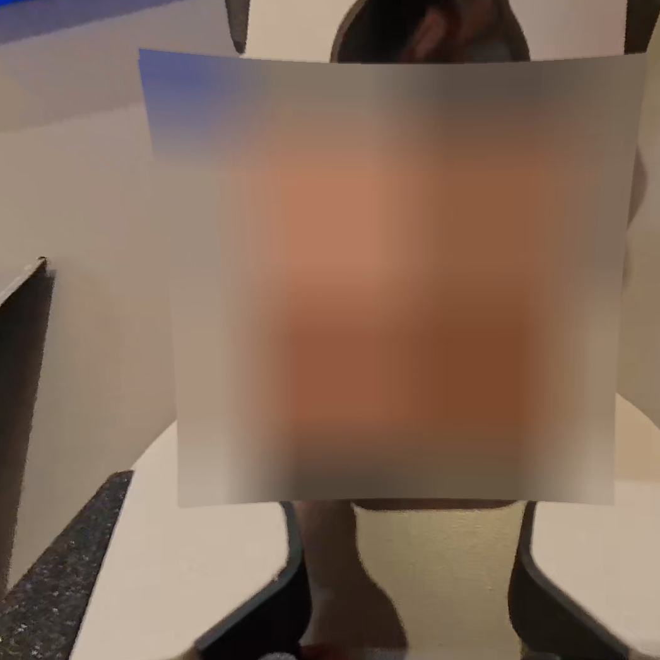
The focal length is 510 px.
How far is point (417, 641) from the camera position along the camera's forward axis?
0.400 ft

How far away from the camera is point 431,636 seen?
121 mm

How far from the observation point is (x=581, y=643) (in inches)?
2.20

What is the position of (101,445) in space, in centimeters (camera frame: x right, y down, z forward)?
(-7.3, 4.2, 18.3)

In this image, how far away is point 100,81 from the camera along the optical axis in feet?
0.894

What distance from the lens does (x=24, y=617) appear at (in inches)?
2.70

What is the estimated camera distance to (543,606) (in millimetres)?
61

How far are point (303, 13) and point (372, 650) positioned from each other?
15.8 cm

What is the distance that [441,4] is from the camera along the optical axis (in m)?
0.168

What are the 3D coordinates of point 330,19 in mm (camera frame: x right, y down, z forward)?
(3, -69, 130)

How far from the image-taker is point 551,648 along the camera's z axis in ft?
0.200

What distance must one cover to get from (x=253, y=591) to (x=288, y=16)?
0.125 metres

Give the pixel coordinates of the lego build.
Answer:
[397, 317]
